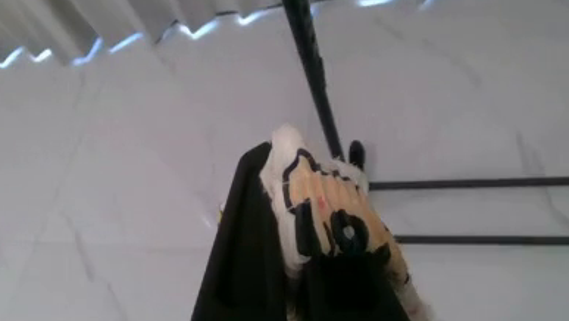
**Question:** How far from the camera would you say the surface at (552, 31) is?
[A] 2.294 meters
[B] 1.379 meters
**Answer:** B

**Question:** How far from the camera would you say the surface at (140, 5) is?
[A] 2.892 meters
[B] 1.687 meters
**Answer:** B

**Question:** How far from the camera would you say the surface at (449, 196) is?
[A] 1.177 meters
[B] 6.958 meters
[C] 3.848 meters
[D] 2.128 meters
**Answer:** A

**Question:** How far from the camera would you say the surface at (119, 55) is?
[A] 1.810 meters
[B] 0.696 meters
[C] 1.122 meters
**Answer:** A

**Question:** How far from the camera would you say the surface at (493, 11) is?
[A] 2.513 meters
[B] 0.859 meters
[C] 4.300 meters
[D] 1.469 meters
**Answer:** D

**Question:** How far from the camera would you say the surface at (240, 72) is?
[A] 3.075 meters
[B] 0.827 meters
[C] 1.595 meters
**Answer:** C

